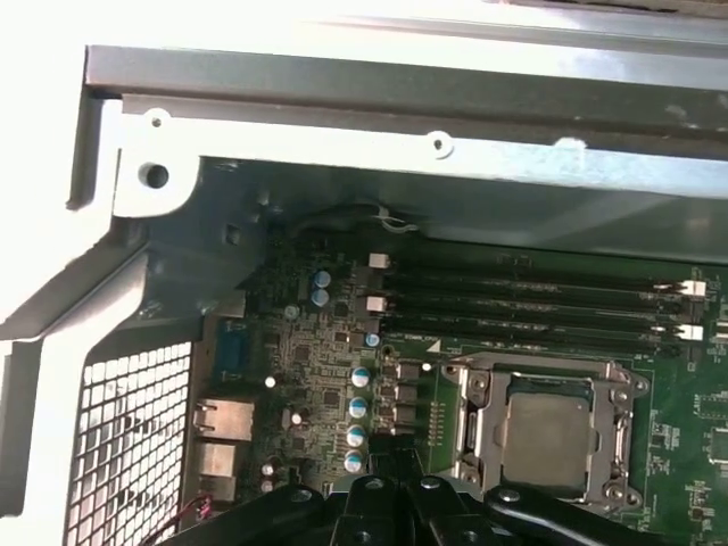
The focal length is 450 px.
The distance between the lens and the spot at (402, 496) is 115 mm.
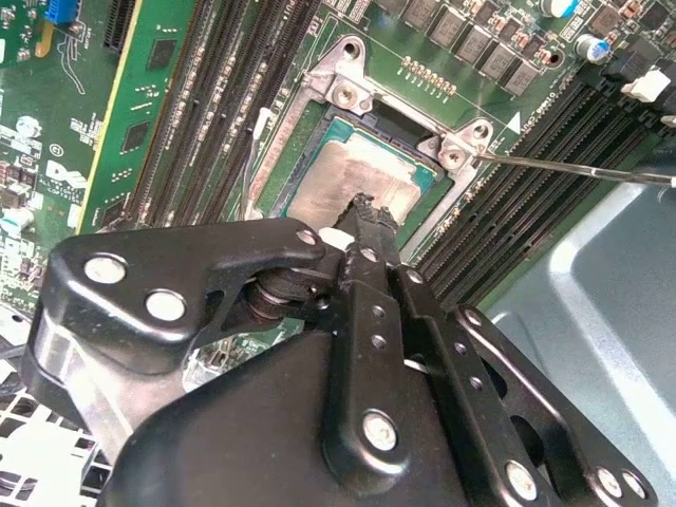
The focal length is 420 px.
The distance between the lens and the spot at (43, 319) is 66 mm.
